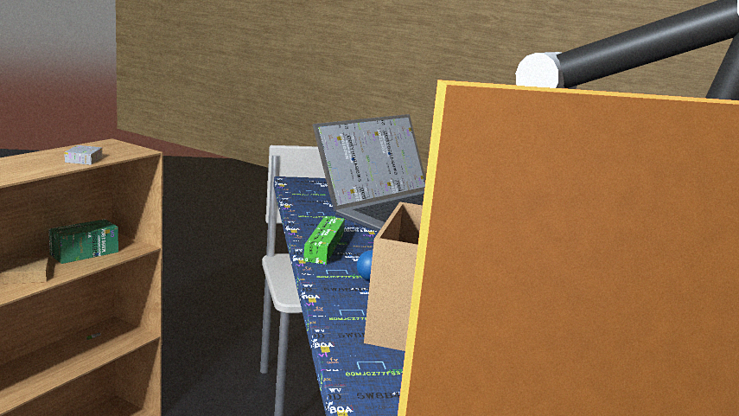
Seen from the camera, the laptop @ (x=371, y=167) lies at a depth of 1.79m.
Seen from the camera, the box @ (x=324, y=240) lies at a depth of 1.42m.
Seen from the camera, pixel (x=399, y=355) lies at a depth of 1.09m.
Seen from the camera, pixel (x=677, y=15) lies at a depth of 1.32m.
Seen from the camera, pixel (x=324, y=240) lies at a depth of 1.42m.
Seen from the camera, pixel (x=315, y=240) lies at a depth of 1.41m.
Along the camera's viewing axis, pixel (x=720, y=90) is 1.29m out.
